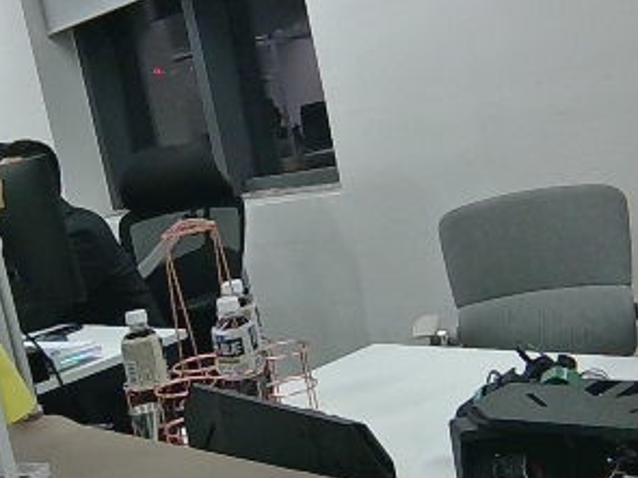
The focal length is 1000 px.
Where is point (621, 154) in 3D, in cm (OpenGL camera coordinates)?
(78.6, 21.9, -271.2)

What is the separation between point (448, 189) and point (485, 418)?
84.54 inches

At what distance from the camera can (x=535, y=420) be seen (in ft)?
3.126

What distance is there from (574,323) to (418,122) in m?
0.968

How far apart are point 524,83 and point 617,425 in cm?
206.1

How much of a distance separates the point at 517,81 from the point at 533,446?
1.993 metres

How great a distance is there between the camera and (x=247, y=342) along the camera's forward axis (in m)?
1.389

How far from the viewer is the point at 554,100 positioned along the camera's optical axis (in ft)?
9.201

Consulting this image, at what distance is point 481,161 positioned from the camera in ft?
9.856

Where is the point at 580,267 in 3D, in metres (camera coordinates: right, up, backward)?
(0.610, -0.067, -2.418)

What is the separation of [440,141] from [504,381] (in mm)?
2020

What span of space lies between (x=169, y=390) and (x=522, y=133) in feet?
5.813

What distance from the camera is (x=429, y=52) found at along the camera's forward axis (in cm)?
304.0

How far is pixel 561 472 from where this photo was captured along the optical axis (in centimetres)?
100.6

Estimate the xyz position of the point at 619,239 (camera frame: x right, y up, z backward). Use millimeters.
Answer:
(689, -2, -2390)

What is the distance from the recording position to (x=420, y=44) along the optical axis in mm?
3049

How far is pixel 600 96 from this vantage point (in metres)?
2.718

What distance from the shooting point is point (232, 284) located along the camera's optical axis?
1495 millimetres
